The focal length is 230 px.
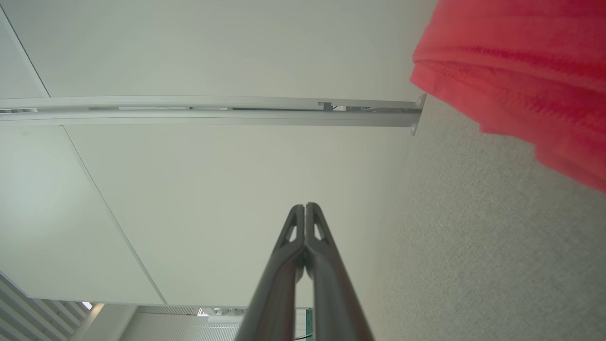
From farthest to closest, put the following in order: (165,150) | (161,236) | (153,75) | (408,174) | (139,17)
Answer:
(161,236) → (165,150) → (153,75) → (139,17) → (408,174)

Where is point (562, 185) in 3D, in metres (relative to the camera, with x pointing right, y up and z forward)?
(0.157, 0.002, 0.133)

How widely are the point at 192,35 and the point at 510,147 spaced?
655mm

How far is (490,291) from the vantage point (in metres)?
0.19

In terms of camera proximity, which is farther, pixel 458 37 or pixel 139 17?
pixel 139 17

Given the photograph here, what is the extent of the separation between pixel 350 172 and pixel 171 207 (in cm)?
66.1

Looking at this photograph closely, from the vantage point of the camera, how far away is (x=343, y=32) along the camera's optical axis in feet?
1.75

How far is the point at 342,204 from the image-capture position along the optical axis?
0.82m

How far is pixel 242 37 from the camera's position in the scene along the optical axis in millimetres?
551

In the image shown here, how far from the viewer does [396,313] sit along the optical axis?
0.40 metres

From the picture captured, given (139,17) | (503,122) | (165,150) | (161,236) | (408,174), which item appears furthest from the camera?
(161,236)

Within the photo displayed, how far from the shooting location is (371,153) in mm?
702

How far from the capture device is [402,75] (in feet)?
1.91

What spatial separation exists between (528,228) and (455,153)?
110 mm

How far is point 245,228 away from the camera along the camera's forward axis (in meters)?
0.91

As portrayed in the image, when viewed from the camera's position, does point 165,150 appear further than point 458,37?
Yes

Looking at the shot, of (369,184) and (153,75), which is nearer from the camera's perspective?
(153,75)

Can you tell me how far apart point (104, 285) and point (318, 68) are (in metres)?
1.46

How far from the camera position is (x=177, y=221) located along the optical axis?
2.976 ft

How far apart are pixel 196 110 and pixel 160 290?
3.284ft

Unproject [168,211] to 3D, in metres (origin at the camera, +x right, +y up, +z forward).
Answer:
(-0.501, -0.088, 0.883)

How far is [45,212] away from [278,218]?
940 millimetres

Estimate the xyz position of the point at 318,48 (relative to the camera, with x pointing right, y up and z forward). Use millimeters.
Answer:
(42, 335, 556)
